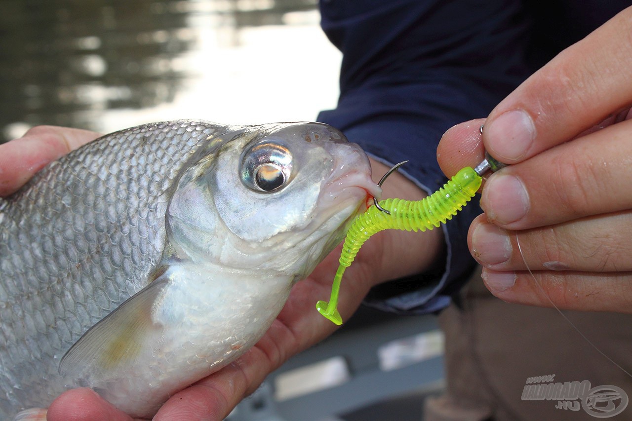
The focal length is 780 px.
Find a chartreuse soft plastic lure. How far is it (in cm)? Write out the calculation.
Position in the image: (406, 220)
Edge pixels: (316, 304), (492, 158)
Size in the image = √((492 − 316)² + (304 − 158)²) = 229 px
Real size ≈ 6.3 cm
Depth = focal length × real size / size in the image = 780 × 6.3 / 229 = 21.5 cm
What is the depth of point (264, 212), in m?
0.224
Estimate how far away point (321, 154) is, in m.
0.223
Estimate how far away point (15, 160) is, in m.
0.282
